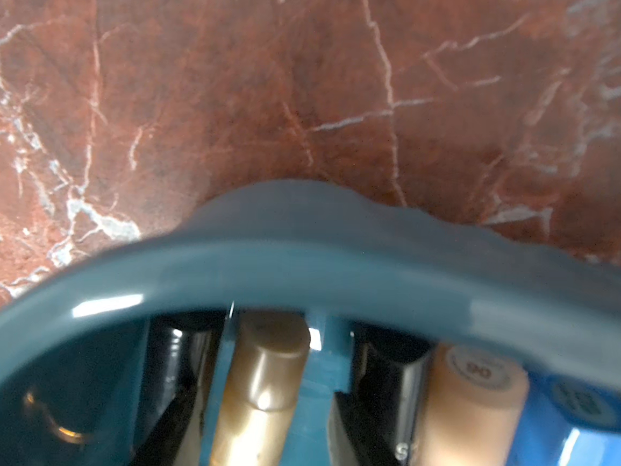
Measured from the camera, the bronze lipstick at pixel (262, 390) is 3.8 inches away.
In this image, the depth of pixel (261, 458) is roughly 4.1 inches.
Pixel (589, 107) has a depth from the camera of 3.6 inches.
The camera sees pixel (373, 458) at a depth of 2.9 inches.
In the real scene, pixel (373, 458) and the bronze lipstick at pixel (262, 390) are separated by 1.3 inches, point to point.
